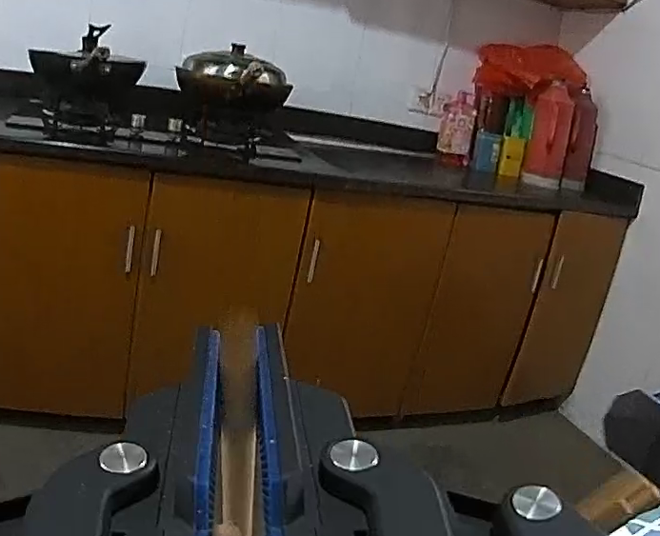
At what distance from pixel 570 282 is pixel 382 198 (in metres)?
0.773

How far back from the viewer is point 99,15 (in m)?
1.526

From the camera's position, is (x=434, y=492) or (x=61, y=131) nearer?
(x=434, y=492)

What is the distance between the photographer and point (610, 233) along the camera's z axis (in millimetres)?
1794

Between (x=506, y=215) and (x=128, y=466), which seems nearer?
(x=128, y=466)

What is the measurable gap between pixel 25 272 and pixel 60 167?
259 millimetres

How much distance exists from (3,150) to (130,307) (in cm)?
46.2

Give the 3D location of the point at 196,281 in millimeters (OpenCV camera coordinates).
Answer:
(-307, 33, 1343)

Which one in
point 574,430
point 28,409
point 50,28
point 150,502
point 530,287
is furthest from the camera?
point 574,430

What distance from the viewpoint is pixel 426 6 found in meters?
1.890

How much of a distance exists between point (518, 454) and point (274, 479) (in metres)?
1.855

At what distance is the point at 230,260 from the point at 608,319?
134.0 cm

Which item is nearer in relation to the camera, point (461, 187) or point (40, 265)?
point (40, 265)

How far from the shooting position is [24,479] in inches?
45.68

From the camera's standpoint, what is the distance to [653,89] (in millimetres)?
1713

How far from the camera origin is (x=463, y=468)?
162.5cm

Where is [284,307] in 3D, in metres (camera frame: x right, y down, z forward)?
(-0.111, 0.096, 1.450)

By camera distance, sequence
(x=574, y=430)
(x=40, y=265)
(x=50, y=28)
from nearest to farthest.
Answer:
(x=40, y=265)
(x=50, y=28)
(x=574, y=430)

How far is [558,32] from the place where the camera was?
2.126 m

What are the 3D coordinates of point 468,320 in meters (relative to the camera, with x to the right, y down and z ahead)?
(0.403, 0.157, 1.682)

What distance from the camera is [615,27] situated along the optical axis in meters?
1.852

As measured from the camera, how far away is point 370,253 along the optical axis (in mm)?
1484

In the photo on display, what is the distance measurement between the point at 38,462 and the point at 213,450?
1398 mm
